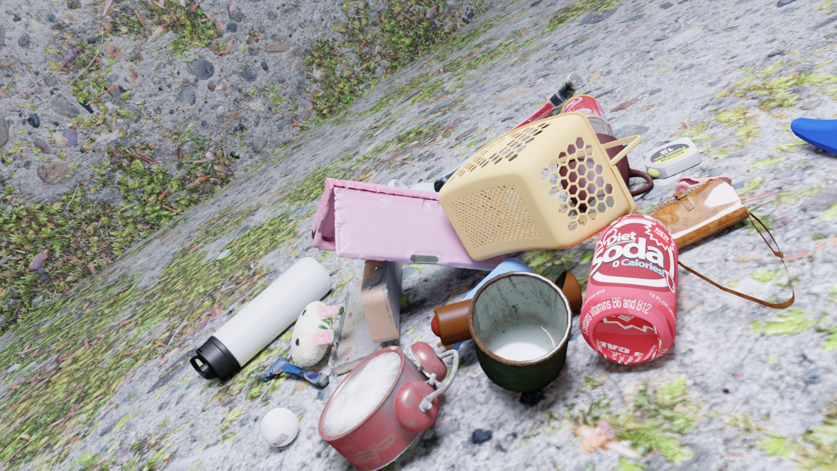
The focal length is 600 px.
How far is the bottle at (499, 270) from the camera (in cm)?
64.5
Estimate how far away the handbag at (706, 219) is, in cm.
55.9
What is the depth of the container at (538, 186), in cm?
66.8
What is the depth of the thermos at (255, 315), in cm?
92.2
